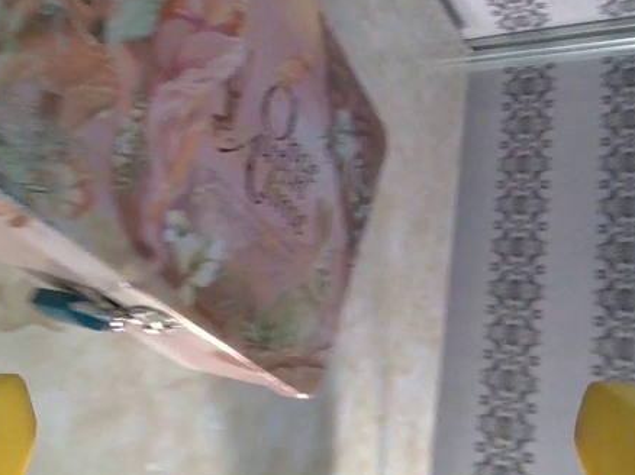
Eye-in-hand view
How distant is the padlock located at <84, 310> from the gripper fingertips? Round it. Roughly 6 inches
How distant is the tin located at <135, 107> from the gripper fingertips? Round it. Roughly 5 inches
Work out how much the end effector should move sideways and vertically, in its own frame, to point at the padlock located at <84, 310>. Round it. 3 inches to the left; 3 inches down
